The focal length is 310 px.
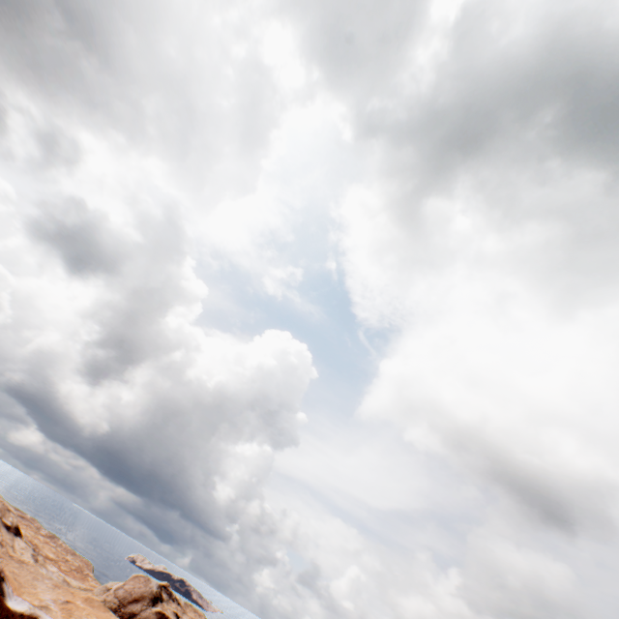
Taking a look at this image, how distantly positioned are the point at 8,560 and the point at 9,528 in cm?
491

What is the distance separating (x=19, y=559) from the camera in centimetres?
2797

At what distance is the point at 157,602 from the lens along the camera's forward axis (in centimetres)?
3869

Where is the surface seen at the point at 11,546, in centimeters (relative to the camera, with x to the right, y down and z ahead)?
(-2748, 2186, 2850)

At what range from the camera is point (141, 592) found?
129ft

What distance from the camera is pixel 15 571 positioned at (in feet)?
83.4

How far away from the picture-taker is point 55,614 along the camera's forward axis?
22.3 metres

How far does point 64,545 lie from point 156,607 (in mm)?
23555

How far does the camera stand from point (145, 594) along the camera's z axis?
3897cm

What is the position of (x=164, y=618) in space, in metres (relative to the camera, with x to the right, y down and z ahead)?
(-17.01, 36.35, 36.41)

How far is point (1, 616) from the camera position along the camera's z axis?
1922cm

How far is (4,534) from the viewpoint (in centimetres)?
2873

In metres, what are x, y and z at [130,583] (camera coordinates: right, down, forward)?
(-23.39, 35.74, 40.34)

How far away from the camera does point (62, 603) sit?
24000mm
